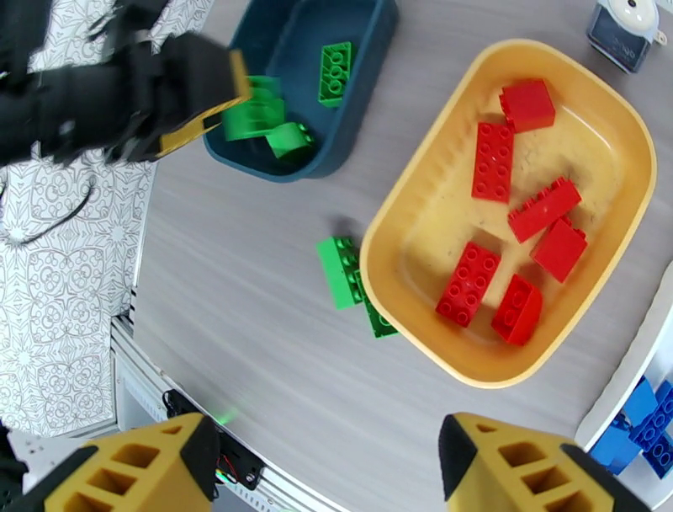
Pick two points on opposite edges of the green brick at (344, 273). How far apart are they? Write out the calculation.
Actual span ≈ 6.2 cm
Edge pixels: (333, 238), (354, 305)
Span in the image = √((354 − 333)² + (305 − 238)²) = 70 px
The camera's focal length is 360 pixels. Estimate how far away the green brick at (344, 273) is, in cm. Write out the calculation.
Depth = focal length × actual span ÷ span in the image = 360 × 6.2 ÷ 70 = 31.9 cm
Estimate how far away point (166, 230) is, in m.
0.476
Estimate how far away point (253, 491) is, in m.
0.430
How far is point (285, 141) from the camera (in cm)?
32.1
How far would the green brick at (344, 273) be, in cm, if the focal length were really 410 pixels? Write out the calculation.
Depth = focal length × actual span ÷ span in the image = 410 × 6.2 ÷ 70 = 36.3 cm
